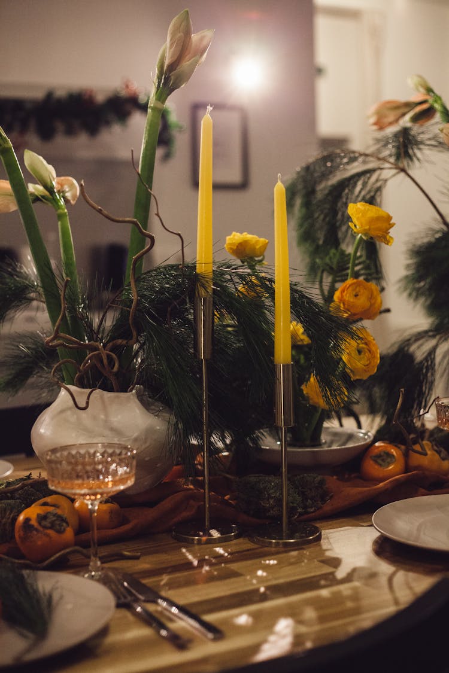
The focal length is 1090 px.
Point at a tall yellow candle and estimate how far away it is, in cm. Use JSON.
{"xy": [282, 279], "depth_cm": 127.5}
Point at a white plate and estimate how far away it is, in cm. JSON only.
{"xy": [322, 453], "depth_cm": 144.9}
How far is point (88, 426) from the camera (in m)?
1.31
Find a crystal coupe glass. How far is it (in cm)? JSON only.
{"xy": [91, 480], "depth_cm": 113.9}
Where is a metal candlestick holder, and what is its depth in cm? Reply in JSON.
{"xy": [205, 355], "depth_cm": 130.4}
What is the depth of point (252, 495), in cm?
133.2
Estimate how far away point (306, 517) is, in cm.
134.9
